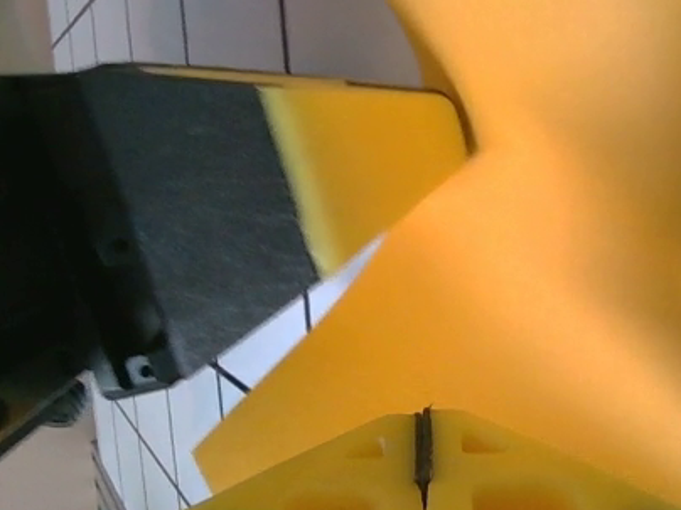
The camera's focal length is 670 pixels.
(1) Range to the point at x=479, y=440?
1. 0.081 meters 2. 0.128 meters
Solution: 1. 0.081 meters
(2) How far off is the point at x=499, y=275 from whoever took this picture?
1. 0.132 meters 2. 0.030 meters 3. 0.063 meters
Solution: 1. 0.132 meters
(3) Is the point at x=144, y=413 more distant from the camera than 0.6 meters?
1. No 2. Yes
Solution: 1. No
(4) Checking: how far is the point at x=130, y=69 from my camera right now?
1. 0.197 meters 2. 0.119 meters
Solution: 2. 0.119 meters
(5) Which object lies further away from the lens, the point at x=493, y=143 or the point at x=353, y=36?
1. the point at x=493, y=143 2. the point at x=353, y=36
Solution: 2. the point at x=353, y=36
